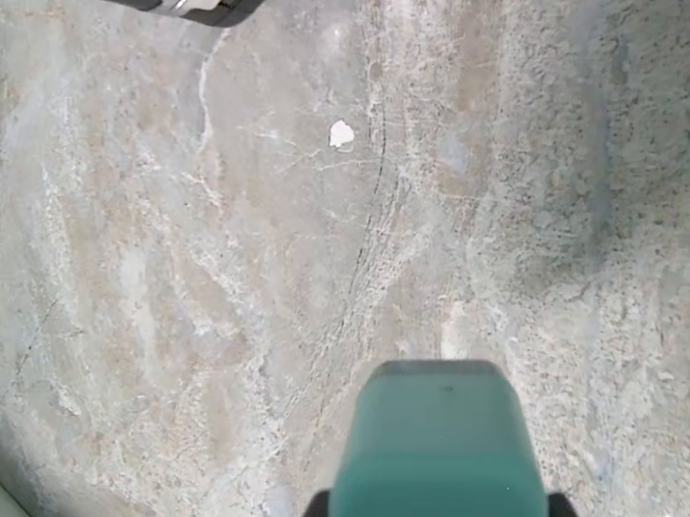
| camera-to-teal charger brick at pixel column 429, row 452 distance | 78 millimetres |
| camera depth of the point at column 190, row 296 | 232 millimetres |
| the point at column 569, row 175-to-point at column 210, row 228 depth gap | 73 millimetres |
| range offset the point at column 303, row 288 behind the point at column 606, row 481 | 49 millimetres |
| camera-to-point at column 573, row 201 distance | 151 millimetres |
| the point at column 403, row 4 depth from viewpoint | 173 millimetres |
